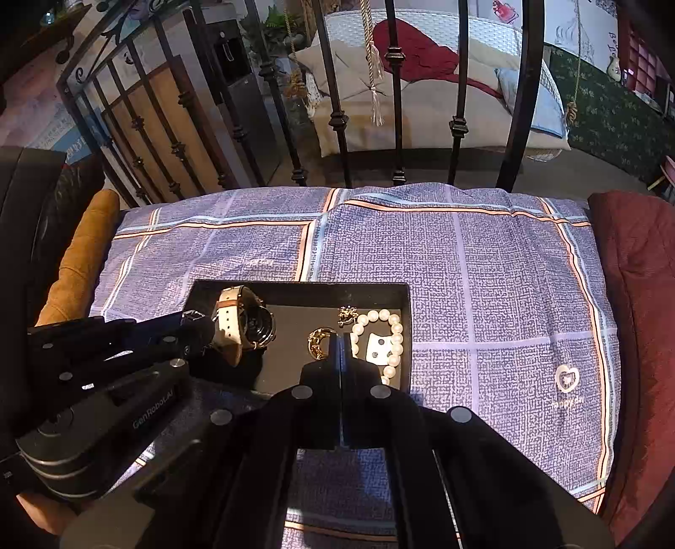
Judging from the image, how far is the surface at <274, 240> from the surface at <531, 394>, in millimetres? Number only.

308

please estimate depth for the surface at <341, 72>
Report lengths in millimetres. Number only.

896

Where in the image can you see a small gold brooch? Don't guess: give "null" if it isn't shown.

<348, 315>

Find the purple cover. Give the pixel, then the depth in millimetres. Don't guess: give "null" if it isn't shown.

<485, 296>, 215 mm

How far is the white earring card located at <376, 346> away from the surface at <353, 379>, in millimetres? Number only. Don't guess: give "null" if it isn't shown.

116

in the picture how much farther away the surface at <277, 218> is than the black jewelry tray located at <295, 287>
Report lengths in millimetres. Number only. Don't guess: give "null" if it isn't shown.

101

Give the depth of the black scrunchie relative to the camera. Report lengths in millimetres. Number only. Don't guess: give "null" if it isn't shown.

null

